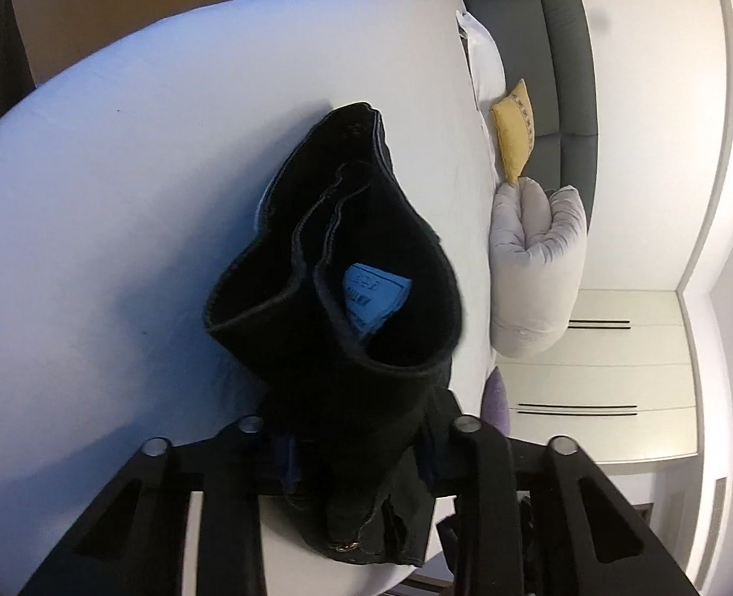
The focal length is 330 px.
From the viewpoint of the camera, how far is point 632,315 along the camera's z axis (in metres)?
2.103

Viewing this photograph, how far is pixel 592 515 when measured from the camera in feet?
0.158

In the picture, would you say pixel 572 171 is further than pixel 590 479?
Yes

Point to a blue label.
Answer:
(374,298)

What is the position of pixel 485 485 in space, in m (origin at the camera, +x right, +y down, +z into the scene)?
(0.025, 0.039, 0.057)

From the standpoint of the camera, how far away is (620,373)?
2.001 metres

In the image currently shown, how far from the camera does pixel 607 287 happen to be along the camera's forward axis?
202.4 centimetres

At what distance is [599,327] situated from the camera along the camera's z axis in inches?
88.18

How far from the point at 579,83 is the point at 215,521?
174.9cm

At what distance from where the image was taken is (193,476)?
62mm

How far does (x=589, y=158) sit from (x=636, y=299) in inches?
54.71

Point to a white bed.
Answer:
(131, 176)

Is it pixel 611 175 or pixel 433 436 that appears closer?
pixel 433 436

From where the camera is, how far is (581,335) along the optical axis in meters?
2.273

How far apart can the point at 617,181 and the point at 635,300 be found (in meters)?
1.146

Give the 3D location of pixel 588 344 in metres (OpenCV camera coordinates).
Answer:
(1.794, 0.389, 2.202)

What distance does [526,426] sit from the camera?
2.673m

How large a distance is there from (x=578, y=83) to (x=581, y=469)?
66.66 inches

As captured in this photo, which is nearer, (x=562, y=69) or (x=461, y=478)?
(x=461, y=478)
